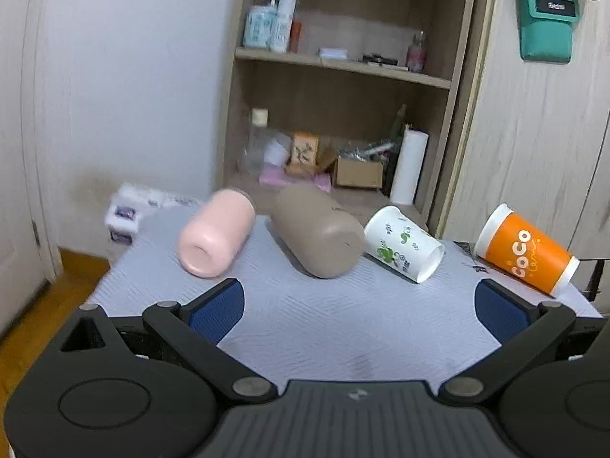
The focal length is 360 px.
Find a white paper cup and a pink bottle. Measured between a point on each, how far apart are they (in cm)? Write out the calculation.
White paper cup: at (395, 240), depth ≈ 41.1 cm
Pink bottle: at (212, 238), depth ≈ 32.8 cm
Gap across the image ≈ 18.4 cm
Depth gap = 41.1 - 32.8 = 8.3 cm
Distance = sqrt(gap across the image^2 + depth gap^2) = sqrt(18.4^2 + 8.3^2) = 20.2 cm
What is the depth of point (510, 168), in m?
0.76
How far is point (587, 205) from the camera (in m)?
0.82
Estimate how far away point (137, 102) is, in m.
1.02
